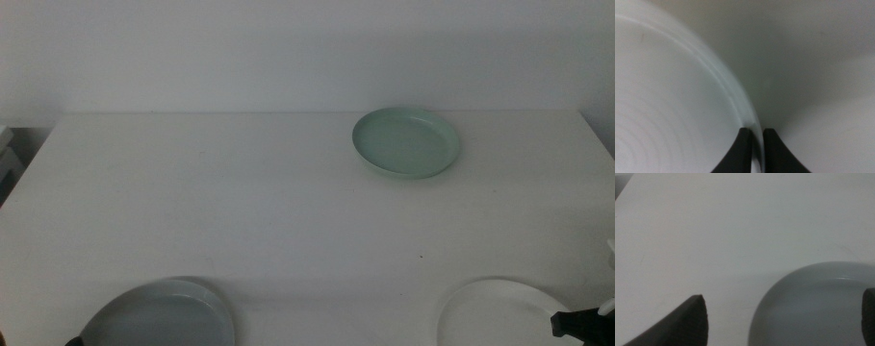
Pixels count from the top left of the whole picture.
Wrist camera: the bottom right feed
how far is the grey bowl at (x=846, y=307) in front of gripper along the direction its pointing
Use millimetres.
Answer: 110
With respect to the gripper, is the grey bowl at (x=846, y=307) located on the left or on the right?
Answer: right
